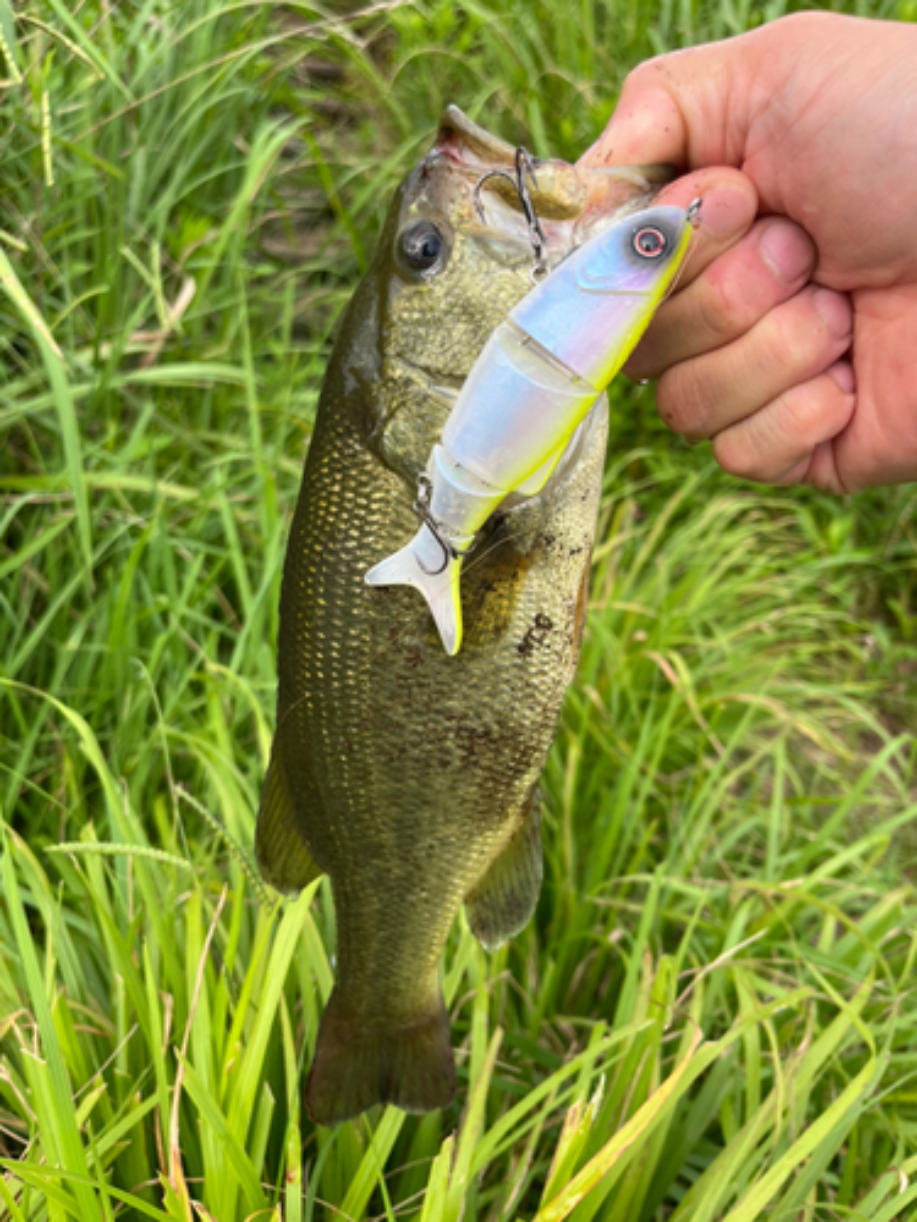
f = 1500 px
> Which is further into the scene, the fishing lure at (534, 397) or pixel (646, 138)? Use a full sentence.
Measured from the camera, the farther of the fishing lure at (534, 397) and pixel (646, 138) is pixel (646, 138).
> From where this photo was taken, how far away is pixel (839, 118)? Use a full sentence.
The distance from the camera to pixel (839, 118) comes out to 49.0 cm.
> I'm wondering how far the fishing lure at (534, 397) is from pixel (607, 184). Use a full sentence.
distance from pixel (607, 184) to the fishing lure at (534, 397) is roughly 10.4 cm
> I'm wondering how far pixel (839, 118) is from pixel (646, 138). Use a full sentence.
Between pixel (646, 138) and pixel (839, 118), the distance is 6.3 cm.
